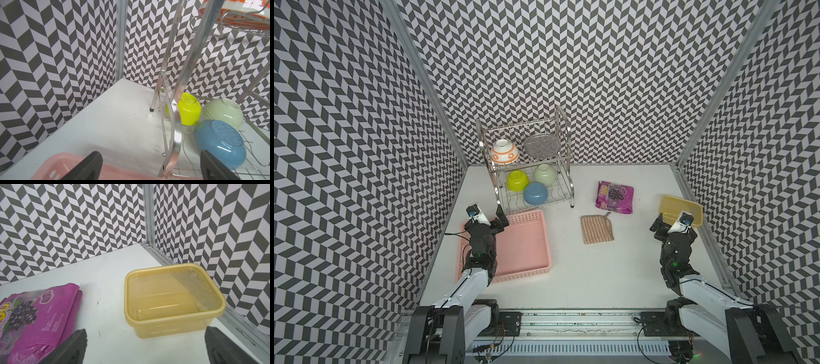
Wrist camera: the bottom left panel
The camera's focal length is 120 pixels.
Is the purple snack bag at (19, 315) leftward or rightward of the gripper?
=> left
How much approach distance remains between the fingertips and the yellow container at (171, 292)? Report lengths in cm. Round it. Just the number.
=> 18
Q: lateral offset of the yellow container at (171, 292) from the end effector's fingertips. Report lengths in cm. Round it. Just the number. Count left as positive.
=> -9
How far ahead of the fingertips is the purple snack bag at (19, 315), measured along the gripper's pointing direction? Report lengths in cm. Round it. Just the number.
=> 10
